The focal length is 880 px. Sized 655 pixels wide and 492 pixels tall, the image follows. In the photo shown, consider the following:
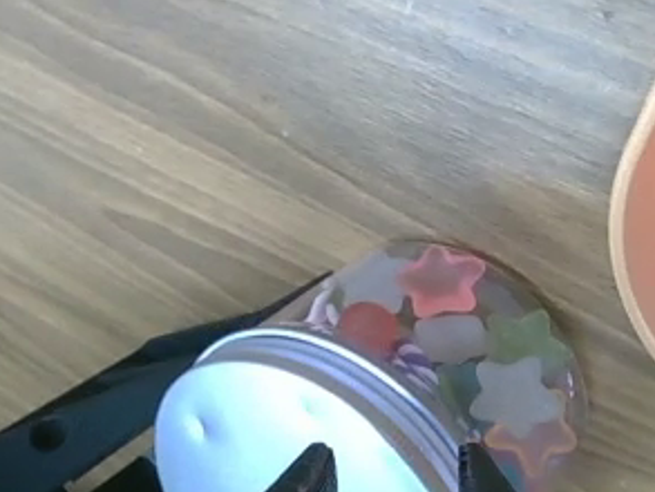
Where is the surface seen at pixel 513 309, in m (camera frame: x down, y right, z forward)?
(0.015, 0.044, 0.203)

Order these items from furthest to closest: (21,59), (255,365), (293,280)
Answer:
(21,59) > (293,280) > (255,365)

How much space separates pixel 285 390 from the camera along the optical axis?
17.2 centimetres

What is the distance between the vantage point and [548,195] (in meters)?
0.20

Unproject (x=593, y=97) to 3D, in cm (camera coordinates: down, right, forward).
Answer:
(-3.1, 5.5, 18.1)

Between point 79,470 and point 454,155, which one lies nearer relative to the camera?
point 454,155

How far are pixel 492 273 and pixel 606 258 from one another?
0.03 meters

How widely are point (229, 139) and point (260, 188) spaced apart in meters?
0.01

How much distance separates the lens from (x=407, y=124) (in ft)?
0.69

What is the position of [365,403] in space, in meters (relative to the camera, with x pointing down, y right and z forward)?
(0.030, 0.007, 0.165)

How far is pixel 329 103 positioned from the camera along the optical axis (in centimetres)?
21.9

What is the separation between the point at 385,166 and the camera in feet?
0.71

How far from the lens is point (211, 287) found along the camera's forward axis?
27.2 centimetres

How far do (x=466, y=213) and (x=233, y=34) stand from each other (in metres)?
0.07

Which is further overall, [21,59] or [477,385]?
[21,59]

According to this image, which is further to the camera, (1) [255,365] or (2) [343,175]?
(2) [343,175]

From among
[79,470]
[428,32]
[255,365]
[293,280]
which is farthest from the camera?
[293,280]

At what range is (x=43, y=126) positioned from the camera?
0.928 feet

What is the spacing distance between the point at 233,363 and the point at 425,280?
5.3 cm

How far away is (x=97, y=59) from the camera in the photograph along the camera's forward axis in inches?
10.14

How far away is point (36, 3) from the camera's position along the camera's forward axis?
0.26 m

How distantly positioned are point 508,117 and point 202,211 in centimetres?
10.2

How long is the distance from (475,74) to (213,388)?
0.09 meters
